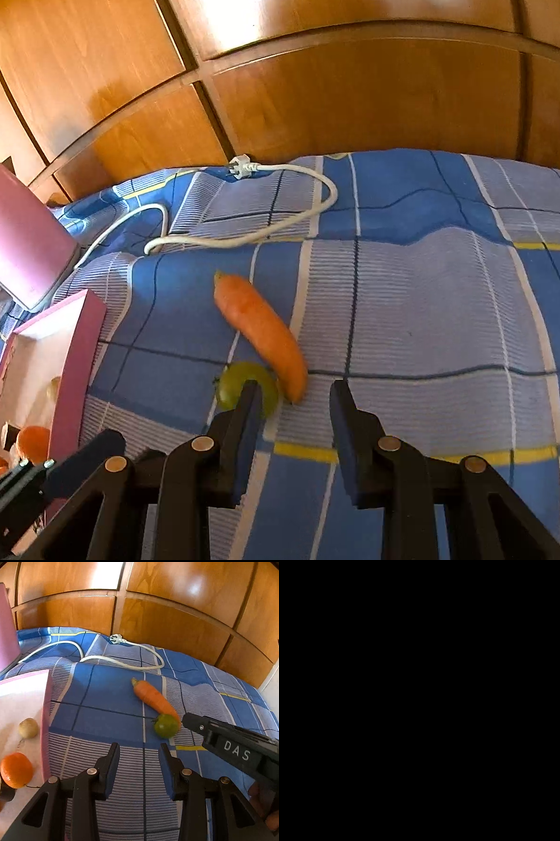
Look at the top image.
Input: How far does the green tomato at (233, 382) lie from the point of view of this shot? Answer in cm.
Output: 14.3
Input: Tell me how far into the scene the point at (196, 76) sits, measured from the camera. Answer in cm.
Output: 29.3
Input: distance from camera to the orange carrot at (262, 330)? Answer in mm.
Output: 169
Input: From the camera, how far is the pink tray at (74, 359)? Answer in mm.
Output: 195
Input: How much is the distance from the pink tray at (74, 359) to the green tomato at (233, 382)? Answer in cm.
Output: 15.9
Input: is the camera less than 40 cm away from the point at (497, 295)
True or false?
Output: True
